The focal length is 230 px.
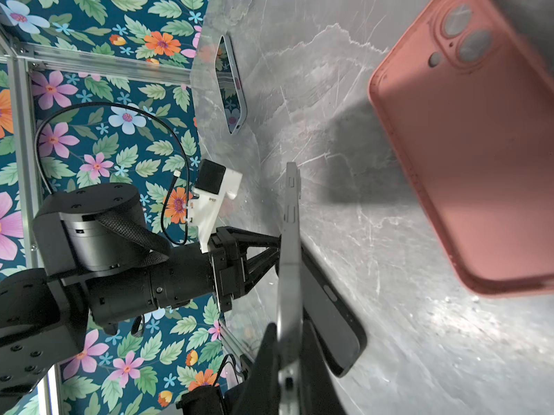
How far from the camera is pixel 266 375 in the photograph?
67mm

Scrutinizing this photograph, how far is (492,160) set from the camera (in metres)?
0.116

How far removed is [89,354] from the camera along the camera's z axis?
2.019 ft

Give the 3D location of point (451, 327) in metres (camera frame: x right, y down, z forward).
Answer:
(0.113, 0.073, 0.148)

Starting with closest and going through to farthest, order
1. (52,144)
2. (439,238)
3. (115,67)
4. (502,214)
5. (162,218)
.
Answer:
(502,214) → (439,238) → (162,218) → (52,144) → (115,67)

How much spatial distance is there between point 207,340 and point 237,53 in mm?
738

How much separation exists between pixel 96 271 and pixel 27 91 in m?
0.652

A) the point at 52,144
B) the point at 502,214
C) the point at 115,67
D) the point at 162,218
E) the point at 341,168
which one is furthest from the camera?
the point at 115,67

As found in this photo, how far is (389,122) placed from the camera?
0.528ft

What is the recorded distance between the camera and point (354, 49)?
0.184 meters

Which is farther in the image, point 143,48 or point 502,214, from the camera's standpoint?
point 143,48

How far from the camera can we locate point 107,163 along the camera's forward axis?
666 mm

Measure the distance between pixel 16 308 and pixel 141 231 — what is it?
0.327 feet

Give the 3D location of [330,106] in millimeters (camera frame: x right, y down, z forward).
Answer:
(51, -89, 214)

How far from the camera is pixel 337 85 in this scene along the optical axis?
0.204 meters

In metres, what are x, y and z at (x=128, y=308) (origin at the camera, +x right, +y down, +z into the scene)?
(-0.141, 0.090, 0.230)

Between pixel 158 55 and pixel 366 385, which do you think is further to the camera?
pixel 158 55

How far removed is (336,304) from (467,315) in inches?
4.58

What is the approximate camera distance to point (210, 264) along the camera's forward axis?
0.844 ft

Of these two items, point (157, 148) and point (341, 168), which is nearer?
point (341, 168)

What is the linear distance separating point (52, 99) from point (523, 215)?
90.4 cm

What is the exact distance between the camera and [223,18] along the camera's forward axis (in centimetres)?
42.0

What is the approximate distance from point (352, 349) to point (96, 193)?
27.2 centimetres
